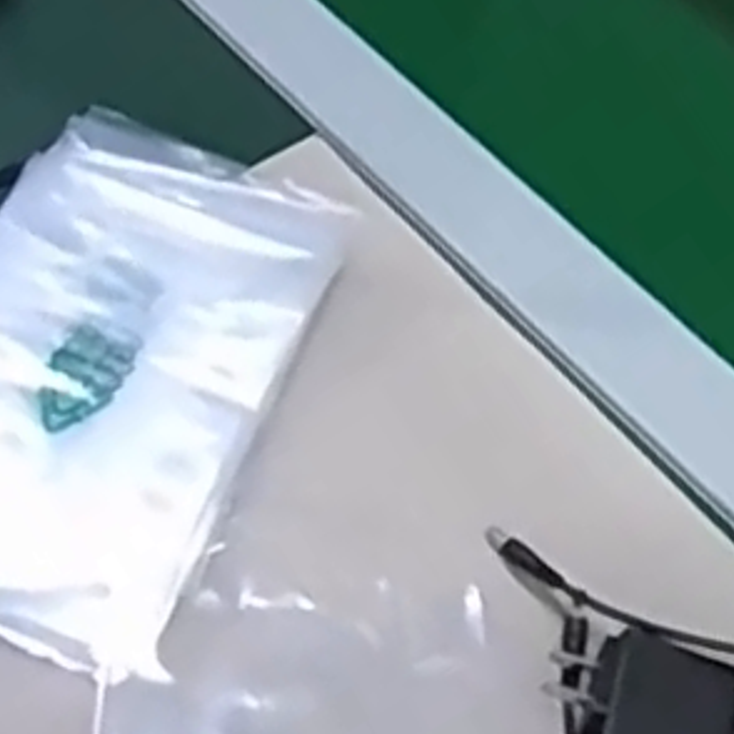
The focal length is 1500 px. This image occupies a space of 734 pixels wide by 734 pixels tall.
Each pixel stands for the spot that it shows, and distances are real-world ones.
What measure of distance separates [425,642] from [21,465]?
160mm

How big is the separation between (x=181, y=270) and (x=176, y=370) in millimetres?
51

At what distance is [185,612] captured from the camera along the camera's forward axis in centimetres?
52.3

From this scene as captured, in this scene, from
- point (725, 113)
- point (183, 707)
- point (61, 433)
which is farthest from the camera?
point (725, 113)

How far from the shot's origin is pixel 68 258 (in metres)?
0.608

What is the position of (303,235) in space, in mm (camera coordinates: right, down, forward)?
(-27, -55, 626)

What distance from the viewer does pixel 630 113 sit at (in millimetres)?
1294

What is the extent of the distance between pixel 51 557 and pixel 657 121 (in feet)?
2.897

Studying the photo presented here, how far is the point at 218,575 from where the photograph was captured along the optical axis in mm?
532

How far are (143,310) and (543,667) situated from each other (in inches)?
8.33

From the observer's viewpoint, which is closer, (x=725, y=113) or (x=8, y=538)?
(x=8, y=538)

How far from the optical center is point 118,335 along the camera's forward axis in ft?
1.939

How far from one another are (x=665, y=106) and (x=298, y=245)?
2.398ft

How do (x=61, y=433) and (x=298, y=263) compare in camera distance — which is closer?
(x=61, y=433)

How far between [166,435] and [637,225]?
84.1 centimetres

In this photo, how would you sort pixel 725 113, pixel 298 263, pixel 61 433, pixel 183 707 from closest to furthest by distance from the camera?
pixel 183 707 < pixel 61 433 < pixel 298 263 < pixel 725 113

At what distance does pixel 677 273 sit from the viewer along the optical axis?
1327mm

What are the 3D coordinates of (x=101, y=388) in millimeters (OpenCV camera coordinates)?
(-103, 8, 574)

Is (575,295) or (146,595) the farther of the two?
(575,295)

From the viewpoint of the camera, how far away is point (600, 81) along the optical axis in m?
1.295

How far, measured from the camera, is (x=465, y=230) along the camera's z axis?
65.0 centimetres

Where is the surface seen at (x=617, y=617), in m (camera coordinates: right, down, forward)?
(0.085, 0.085, 0.523)

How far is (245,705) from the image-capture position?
50.7cm
